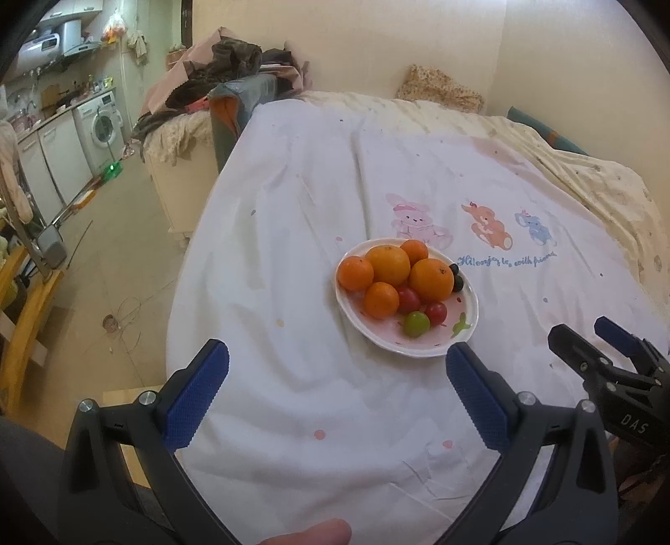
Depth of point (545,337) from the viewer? approximately 287 millimetres
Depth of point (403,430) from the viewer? approximately 211 millimetres
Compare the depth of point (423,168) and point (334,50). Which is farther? point (334,50)
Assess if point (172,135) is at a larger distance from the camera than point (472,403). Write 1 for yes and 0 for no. 1
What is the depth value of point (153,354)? approximately 692 millimetres
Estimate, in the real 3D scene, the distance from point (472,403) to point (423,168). approximately 620 millimetres
